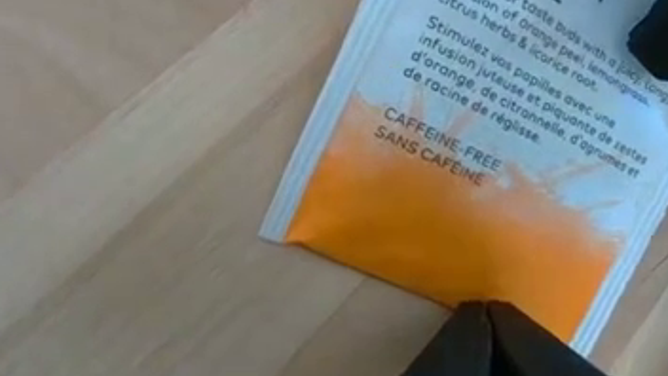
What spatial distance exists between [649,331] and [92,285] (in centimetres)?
10.0

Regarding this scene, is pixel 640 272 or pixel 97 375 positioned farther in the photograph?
pixel 640 272

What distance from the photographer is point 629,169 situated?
0.110 metres

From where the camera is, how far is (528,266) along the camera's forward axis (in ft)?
0.347

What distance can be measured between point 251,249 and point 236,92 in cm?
2.5

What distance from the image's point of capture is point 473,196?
104mm

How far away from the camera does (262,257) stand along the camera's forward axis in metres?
0.098

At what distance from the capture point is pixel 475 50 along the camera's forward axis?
0.330ft

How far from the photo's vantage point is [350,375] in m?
0.099

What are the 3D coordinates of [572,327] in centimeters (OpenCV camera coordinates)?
(4.4, 2.6, 10.7)

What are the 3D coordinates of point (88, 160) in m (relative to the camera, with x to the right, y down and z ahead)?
(-0.035, -0.004, 0.094)

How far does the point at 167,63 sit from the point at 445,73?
0.142ft

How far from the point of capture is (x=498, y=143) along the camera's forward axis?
0.102m

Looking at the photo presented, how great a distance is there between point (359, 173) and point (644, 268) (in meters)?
0.062

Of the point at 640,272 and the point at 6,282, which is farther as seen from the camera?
the point at 640,272

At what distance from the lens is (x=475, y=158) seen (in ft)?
0.337

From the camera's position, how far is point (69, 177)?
0.307ft

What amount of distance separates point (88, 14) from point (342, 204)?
0.047 m

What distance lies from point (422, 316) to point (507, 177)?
0.093 ft

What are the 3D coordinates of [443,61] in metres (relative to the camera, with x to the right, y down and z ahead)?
(0.018, -0.021, 0.100)
